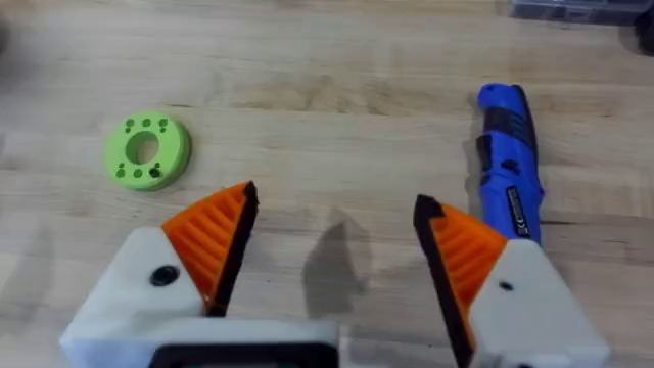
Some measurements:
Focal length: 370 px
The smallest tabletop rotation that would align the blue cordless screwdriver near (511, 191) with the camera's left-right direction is 85 degrees.
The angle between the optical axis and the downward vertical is 16 degrees.
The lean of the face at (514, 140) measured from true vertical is 84 degrees.
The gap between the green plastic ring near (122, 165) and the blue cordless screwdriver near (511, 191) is 293 millimetres.
